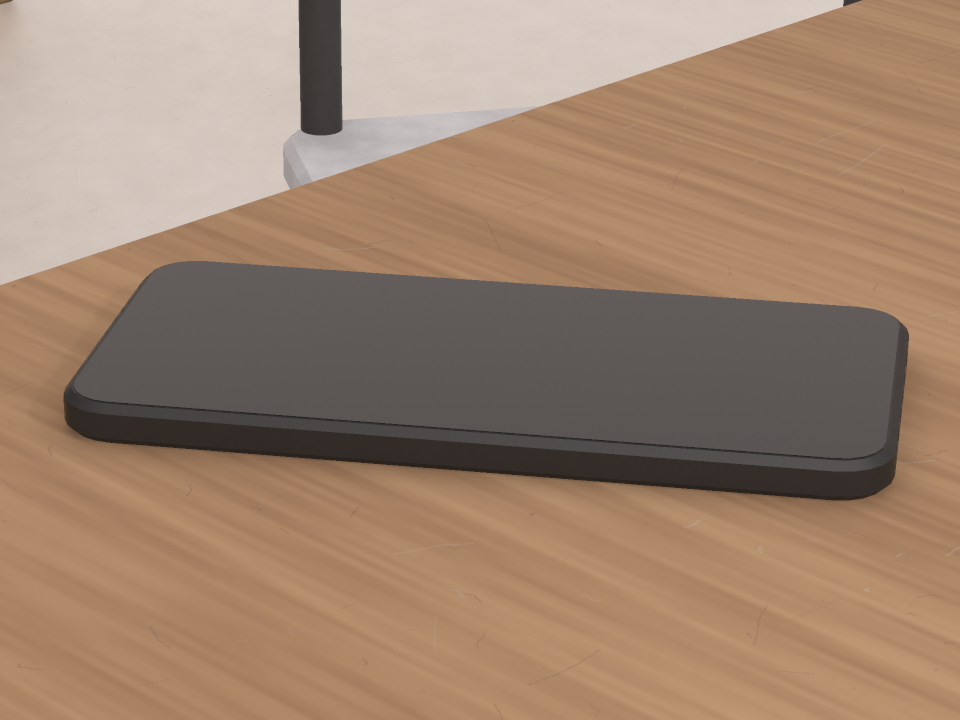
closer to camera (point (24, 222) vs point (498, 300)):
Point (498, 300).
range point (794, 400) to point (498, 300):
3 inches.
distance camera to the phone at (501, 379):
23 inches.
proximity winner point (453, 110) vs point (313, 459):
Point (313, 459).
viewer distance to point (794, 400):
22 inches.
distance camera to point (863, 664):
20 inches.
